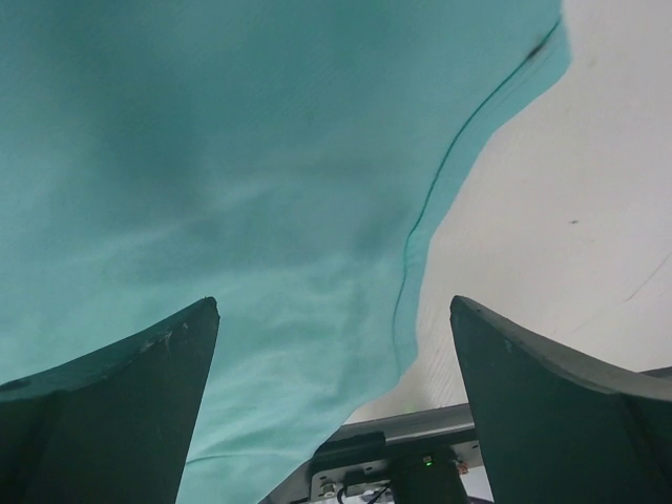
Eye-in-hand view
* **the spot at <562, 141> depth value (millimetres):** 173
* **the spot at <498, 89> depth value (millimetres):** 147
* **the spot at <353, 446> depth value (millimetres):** 335
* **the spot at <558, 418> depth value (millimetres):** 78
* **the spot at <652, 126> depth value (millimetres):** 178
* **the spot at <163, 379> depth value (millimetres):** 102
